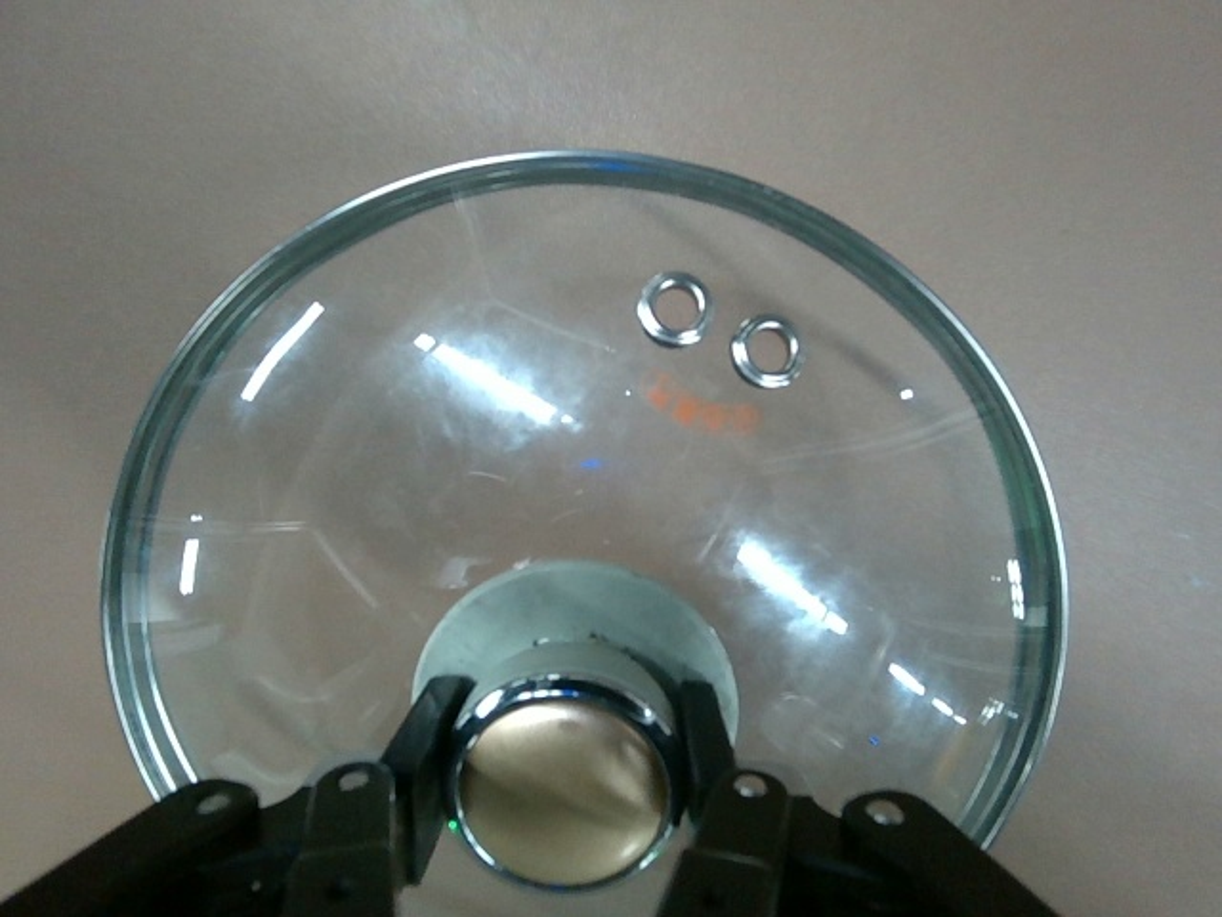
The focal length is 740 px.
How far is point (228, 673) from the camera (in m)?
0.21
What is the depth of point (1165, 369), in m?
0.24
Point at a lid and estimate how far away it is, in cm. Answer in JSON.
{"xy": [638, 363], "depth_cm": 22.8}
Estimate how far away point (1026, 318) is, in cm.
24.5
